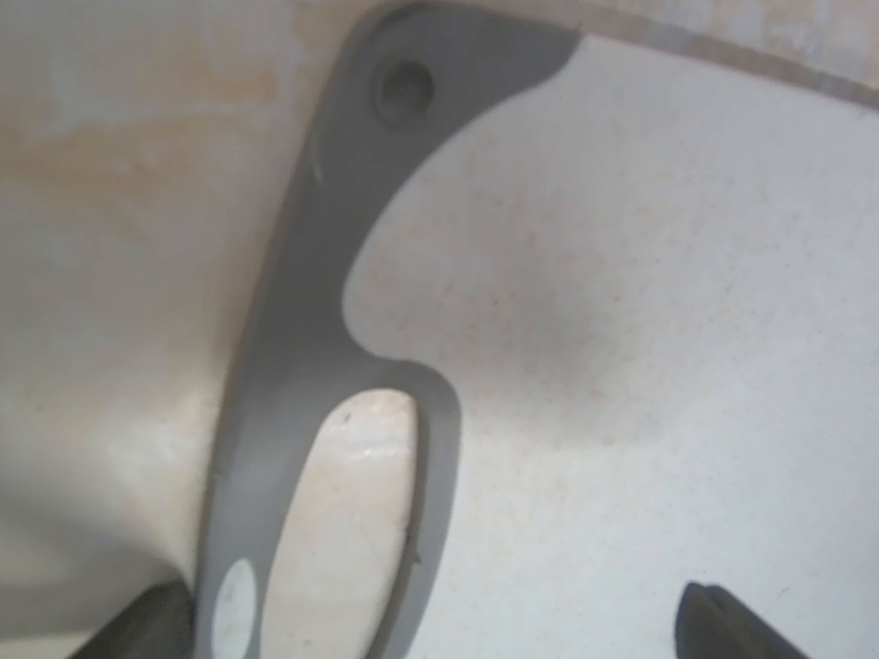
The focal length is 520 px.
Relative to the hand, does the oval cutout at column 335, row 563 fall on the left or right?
Horizontally, the oval cutout at column 335, row 563 is offset from the gripper to the left.
